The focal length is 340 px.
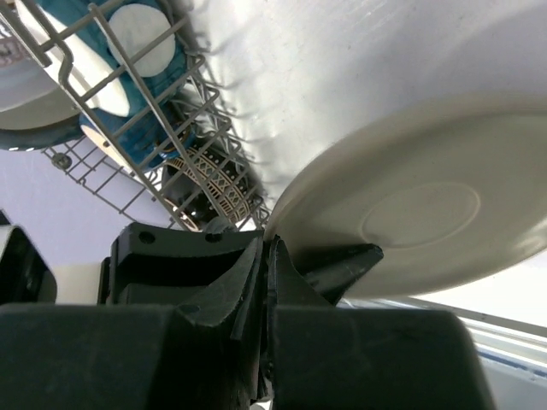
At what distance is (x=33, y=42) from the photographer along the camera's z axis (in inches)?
5.84

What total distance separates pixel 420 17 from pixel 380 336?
0.141 metres

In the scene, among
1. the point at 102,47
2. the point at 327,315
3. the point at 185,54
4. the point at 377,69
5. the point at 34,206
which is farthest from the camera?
the point at 34,206

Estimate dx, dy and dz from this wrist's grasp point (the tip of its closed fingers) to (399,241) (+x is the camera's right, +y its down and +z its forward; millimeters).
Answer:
(65, 1, 19)

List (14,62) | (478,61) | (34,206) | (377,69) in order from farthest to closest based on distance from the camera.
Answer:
1. (34,206)
2. (14,62)
3. (377,69)
4. (478,61)

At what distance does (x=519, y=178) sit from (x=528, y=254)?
0.050 meters

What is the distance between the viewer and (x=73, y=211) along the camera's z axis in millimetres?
752

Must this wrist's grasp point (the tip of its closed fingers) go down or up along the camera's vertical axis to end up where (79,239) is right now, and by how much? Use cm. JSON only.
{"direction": "down", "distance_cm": 6.4}

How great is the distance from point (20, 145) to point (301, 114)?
0.284 m

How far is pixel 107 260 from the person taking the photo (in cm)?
16.0

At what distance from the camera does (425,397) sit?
2.9 cm

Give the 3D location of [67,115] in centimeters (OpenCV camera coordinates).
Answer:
(-20.8, -8.5, 32.5)

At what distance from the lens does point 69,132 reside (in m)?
0.336

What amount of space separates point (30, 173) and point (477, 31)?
854 mm

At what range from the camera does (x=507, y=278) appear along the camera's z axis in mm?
225

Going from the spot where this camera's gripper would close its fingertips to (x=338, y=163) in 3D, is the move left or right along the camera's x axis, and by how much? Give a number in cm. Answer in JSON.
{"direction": "right", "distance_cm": 2.8}

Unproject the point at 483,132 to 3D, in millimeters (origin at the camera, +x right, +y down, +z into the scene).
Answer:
(71, -25, 116)

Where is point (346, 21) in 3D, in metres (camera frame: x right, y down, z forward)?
(0.031, -0.083, 0.154)

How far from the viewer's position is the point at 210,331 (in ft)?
0.146

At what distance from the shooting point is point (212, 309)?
0.072 meters

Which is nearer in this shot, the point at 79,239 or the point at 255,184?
the point at 255,184

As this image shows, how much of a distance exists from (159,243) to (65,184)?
2.384ft

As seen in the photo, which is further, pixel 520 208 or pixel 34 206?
pixel 34 206

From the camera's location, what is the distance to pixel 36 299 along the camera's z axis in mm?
133

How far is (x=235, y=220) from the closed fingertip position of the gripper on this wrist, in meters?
0.210

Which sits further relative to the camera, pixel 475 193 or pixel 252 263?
pixel 475 193

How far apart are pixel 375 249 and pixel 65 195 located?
78.5 cm
